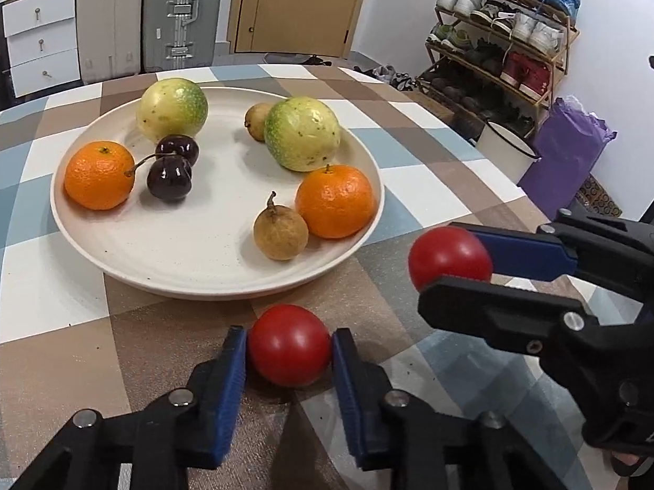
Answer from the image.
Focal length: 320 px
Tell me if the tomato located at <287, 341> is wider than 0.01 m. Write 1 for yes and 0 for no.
1
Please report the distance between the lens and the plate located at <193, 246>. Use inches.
Close to 6.3 in.
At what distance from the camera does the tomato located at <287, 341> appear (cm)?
Around 10.9 cm.
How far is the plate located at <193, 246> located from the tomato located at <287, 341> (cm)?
It comes to 7.8 cm.
